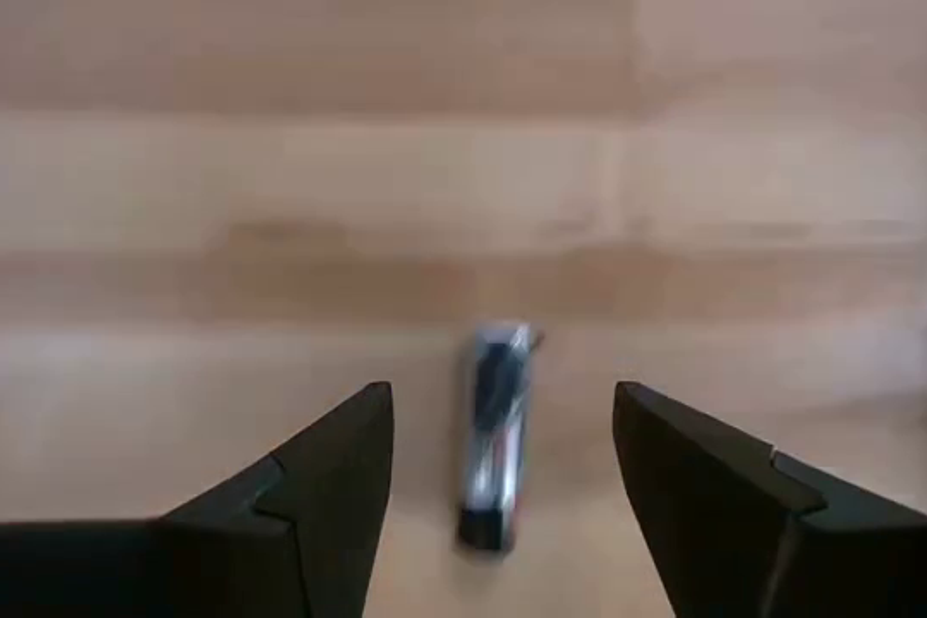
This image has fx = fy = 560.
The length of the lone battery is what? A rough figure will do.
53 millimetres
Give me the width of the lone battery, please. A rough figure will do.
12 millimetres
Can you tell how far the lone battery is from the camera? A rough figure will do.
124 millimetres
